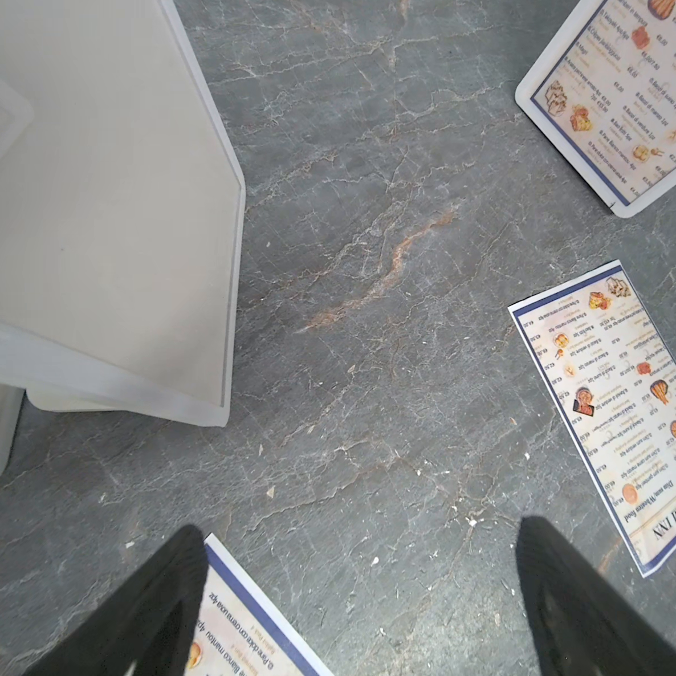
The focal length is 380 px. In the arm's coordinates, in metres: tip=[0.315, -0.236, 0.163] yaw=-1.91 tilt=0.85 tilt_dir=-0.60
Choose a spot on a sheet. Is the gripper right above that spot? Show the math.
Sheet: at (655, 457)
Where the gripper would land: (289, 509)
Offset right in the image ≈ 0.295 m
Offset up in the image ≈ 0.030 m
Image right, in the arm's axes = (cos(yaw), sin(yaw)) = (cos(-1.91), sin(-1.91)) = (-0.333, -0.943)
Image up, in the arm's axes = (-sin(yaw), cos(yaw)) = (0.943, -0.333)
Move = offset right × image right + offset up × image up = 0.295 × (-0.333, -0.943) + 0.030 × (0.943, -0.333) = (-0.070, -0.288) m
Target = tip + move = (0.315, -0.236) + (-0.070, -0.288) = (0.245, -0.524) m
Distance to move = √((-0.070)² + (-0.288)²) = 0.296 m
Lined up (within 0.02 m)? 0.296 ≥ 0.02, so no
